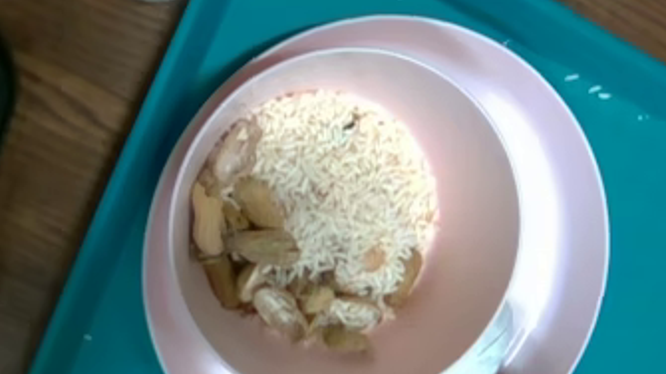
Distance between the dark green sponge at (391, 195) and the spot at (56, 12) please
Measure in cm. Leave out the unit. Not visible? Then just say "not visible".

not visible

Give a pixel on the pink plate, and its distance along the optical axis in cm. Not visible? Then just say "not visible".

(551, 249), 28.3 centimetres

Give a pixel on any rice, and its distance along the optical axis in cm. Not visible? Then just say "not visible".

(334, 189), 24.1 centimetres

